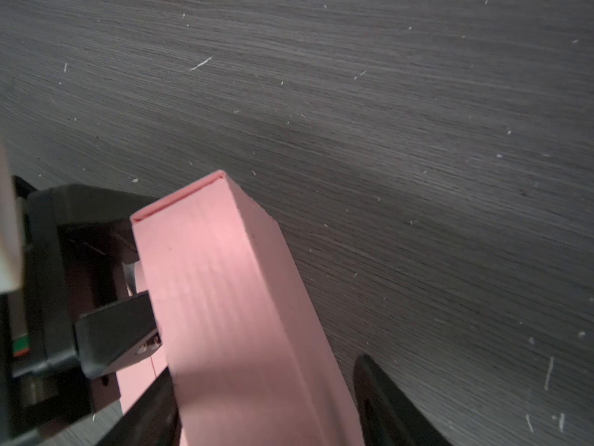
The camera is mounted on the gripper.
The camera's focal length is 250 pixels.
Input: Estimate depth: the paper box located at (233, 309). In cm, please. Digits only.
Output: 8.6
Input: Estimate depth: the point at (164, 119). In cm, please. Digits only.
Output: 22.1
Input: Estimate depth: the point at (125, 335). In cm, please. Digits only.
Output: 9.1
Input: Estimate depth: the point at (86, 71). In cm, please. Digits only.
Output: 25.3
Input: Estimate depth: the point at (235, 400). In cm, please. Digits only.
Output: 8.0
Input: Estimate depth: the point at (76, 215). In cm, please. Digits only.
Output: 9.9
